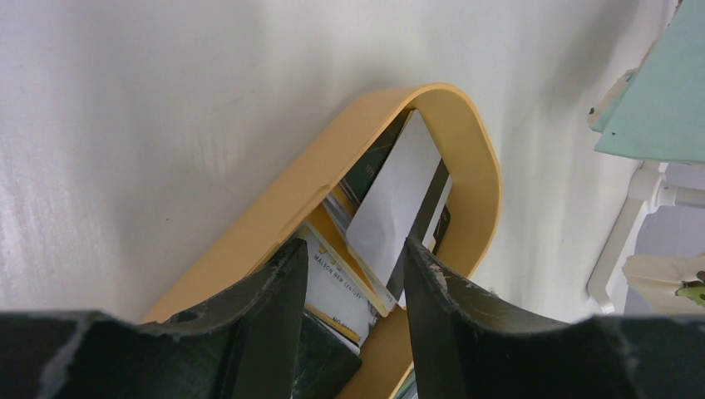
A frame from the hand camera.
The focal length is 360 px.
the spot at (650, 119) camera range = 25.3cm
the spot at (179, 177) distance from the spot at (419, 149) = 11.3cm
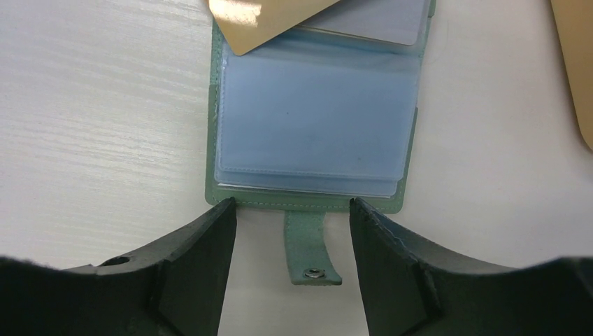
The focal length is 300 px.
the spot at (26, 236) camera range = 13.9cm
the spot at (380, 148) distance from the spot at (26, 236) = 17.3cm
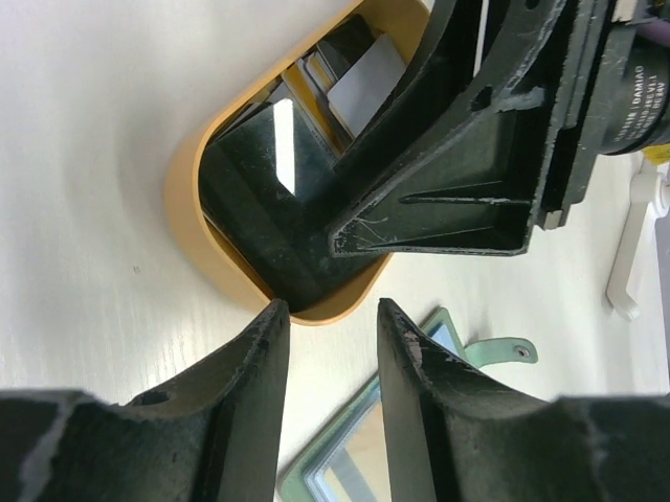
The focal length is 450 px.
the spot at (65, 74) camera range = 17.7cm
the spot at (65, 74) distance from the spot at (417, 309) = 22.7cm
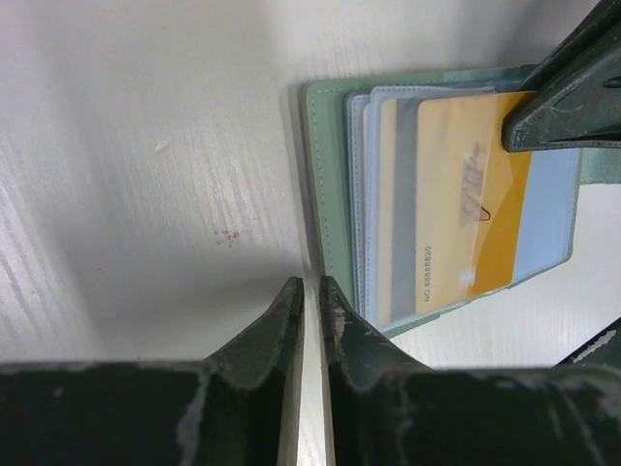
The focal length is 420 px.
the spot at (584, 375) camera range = 3.3cm
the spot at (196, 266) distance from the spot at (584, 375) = 11.6cm
